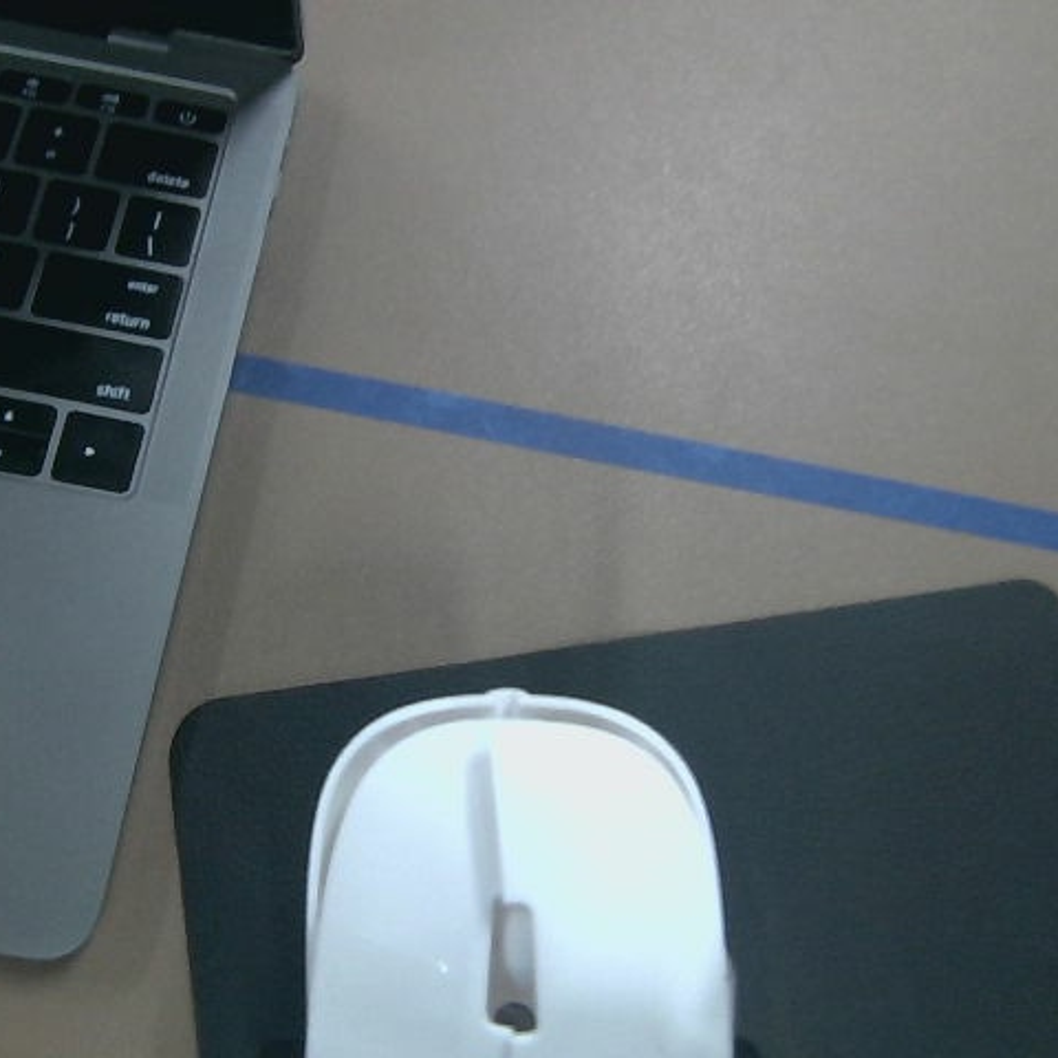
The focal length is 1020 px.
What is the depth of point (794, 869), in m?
0.219
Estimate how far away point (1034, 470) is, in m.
0.250
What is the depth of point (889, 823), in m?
0.224
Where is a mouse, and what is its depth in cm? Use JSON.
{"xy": [521, 884], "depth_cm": 16.7}
